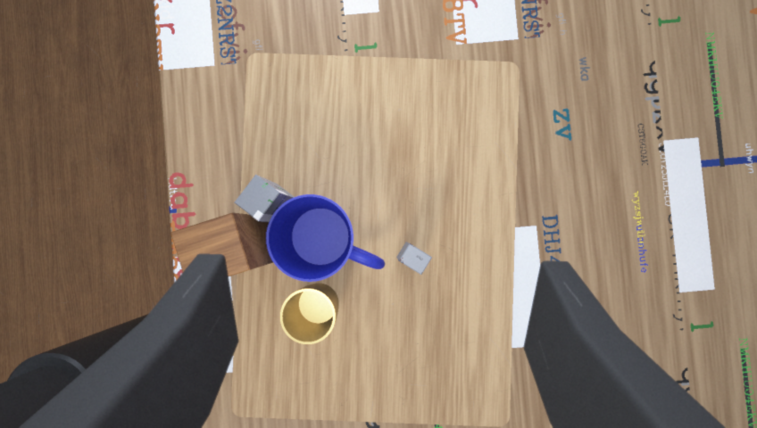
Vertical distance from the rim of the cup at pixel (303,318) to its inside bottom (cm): 7
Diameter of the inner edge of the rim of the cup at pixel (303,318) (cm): 4
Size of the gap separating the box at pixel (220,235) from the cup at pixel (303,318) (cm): 3
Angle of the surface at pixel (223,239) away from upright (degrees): 90
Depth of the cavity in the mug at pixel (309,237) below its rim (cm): 7
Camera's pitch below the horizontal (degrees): 88
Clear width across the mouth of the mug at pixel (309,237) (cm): 7
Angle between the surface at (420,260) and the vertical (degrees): 90
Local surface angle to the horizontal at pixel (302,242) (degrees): 0
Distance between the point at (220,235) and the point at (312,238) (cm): 13
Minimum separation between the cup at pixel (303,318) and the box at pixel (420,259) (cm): 7
